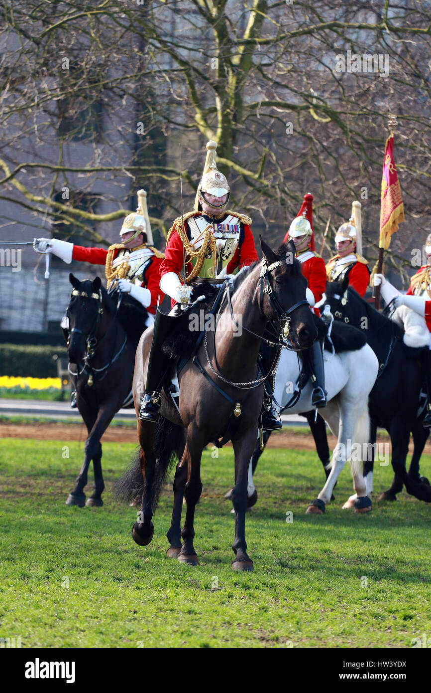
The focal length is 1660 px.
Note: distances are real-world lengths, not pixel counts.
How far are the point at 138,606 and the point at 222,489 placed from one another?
36.9 feet

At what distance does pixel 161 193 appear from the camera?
32.1 m

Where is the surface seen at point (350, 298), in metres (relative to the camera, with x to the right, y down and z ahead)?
(1.59, -0.56, 19.58)

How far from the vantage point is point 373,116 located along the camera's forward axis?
27.3 metres

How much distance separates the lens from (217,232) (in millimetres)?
12992

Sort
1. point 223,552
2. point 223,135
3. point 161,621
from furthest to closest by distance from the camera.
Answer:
1. point 223,135
2. point 223,552
3. point 161,621

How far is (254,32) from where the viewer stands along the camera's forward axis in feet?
87.4

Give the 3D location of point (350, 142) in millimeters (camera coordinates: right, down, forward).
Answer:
(2046, -3098, 25297)

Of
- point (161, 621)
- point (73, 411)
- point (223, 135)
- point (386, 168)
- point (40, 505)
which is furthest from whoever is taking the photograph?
point (73, 411)

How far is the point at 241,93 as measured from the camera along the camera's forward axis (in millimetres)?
26562

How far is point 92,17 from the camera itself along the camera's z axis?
930 inches

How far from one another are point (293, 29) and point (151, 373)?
14037 millimetres

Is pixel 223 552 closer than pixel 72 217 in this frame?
Yes

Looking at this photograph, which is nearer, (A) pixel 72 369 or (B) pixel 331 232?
(A) pixel 72 369

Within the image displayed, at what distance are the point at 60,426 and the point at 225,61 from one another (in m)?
11.6

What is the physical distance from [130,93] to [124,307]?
7564 mm

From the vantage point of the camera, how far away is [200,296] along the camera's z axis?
13000 mm

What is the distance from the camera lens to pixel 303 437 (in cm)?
3503

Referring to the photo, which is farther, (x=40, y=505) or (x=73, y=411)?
(x=73, y=411)

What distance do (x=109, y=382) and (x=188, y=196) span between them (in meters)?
16.1

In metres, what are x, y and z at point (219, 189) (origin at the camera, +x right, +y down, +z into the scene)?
(0.03, -1.21, 12.91)

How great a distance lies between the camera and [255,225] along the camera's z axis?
5356cm

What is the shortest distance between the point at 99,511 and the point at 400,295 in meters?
4.51
